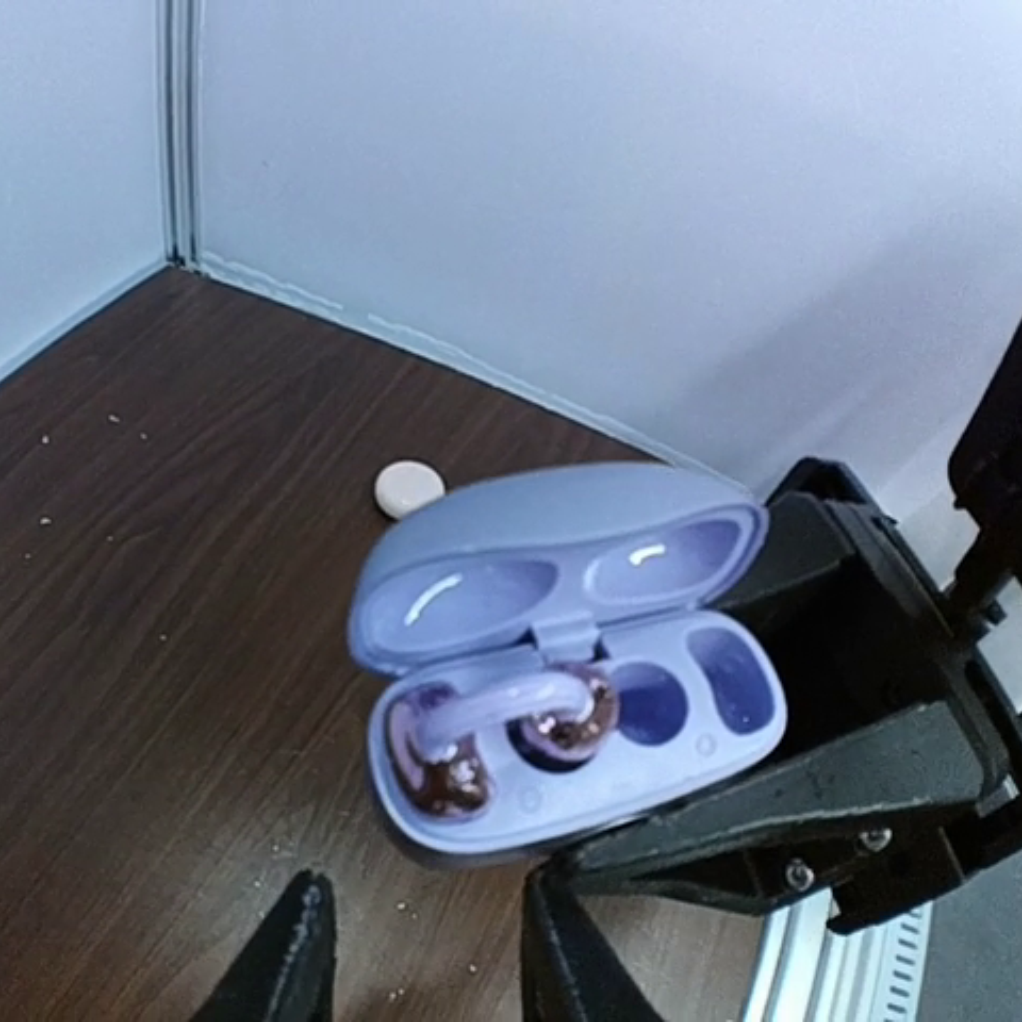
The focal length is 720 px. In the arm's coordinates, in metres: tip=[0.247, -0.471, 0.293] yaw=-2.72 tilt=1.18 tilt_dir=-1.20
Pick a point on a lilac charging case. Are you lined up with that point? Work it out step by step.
Lilac charging case: at (584, 563)
Going straight down, the gripper lands at: (428, 905)
Offset right in the picture ≈ 0.016 m
Offset up in the picture ≈ 0.036 m
Picture right, in the arm's axes = (cos(yaw), sin(yaw)) = (cos(-2.72), sin(-2.72)) = (-0.912, -0.409)
Picture up, in the arm's axes = (-sin(yaw), cos(yaw)) = (0.409, -0.912)
Move = offset right * picture right + offset up * picture up = 0.016 * (-0.912, -0.409) + 0.036 * (0.409, -0.912) = (0.000, -0.039) m
Target = tip + move = (0.247, -0.471) + (0.000, -0.039) = (0.247, -0.510) m
Length of the move = sqrt(0.000^2 + (-0.039)^2) = 0.039 m
Lined up (within 0.02 m)? 0.039 >= 0.02, so no
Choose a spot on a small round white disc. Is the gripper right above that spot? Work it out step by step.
Small round white disc: at (409, 484)
Going straight down, the gripper lands at: (428, 905)
Offset right in the picture ≈ 0.018 m (measured in the arm's xy plane; from this camera angle, the point appears left of the landing spot)
Offset up in the picture ≈ 0.347 m
Picture right, in the arm's axes = (cos(yaw), sin(yaw)) = (cos(-2.72), sin(-2.72)) = (-0.912, -0.409)
Picture up, in the arm's axes = (-sin(yaw), cos(yaw)) = (0.409, -0.912)
Move = offset right * picture right + offset up * picture up = 0.018 * (-0.912, -0.409) + 0.347 * (0.409, -0.912) = (0.126, -0.324) m
Target = tip + move = (0.247, -0.471) + (0.126, -0.324) = (0.373, -0.795) m
Length of the move = sqrt(0.126^2 + (-0.324)^2) = 0.348 m
Lined up (within 0.02 m)? 0.348 >= 0.02, so no
